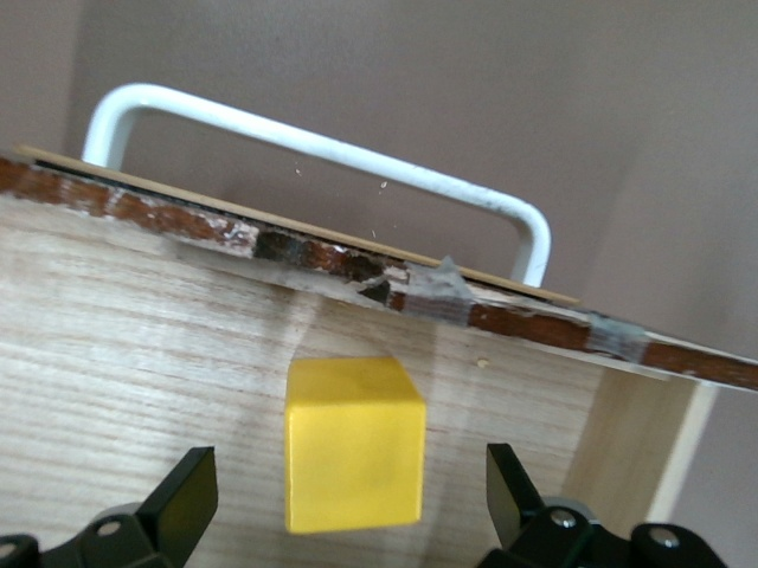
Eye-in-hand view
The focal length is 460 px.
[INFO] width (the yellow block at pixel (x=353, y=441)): 4.5 centimetres
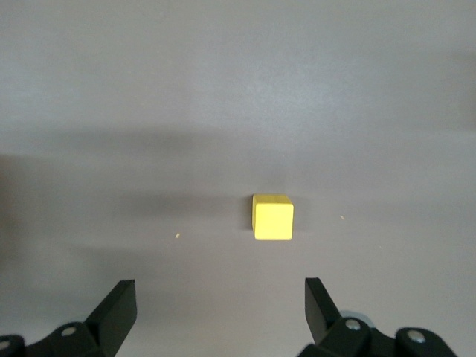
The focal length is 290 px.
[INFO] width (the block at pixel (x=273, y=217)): 5.5 centimetres
